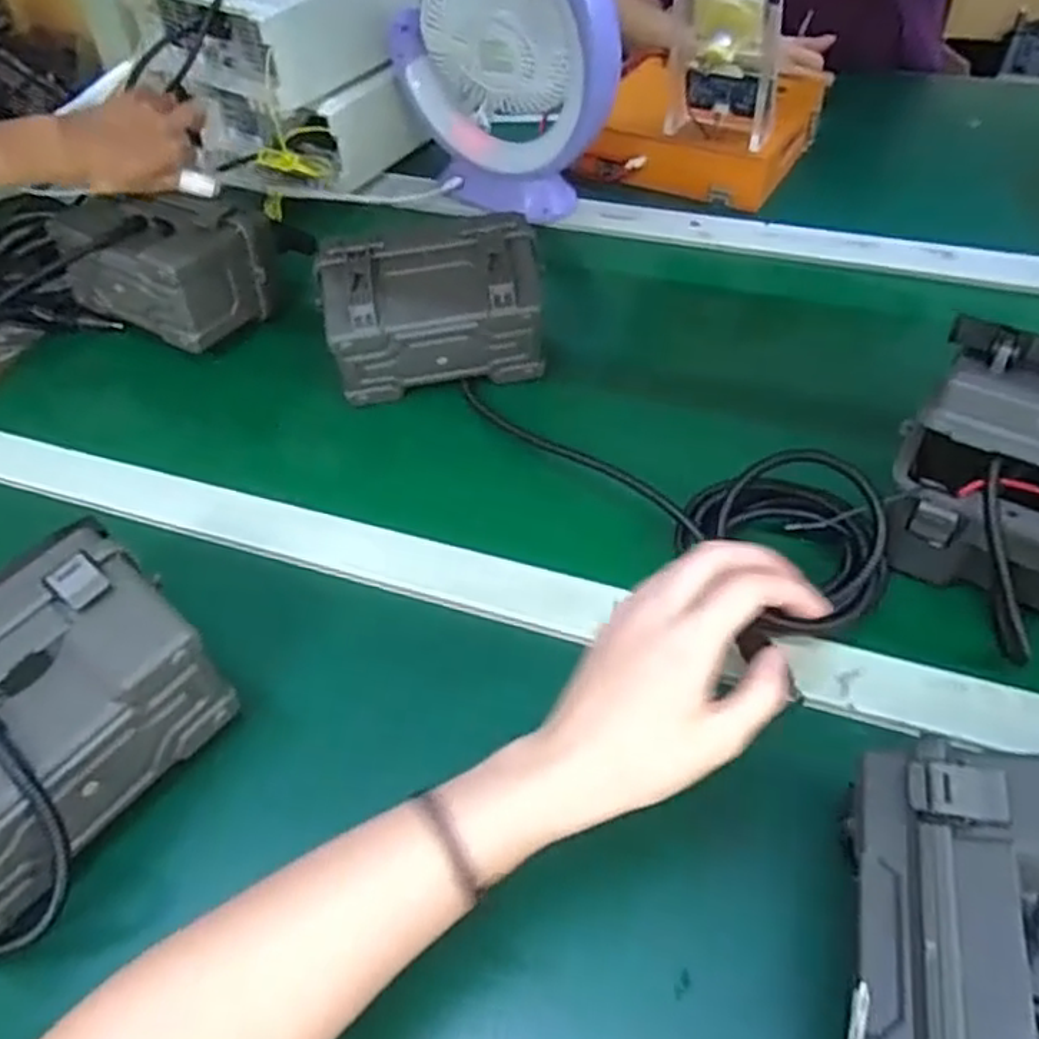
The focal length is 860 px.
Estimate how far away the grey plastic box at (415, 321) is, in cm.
66.5
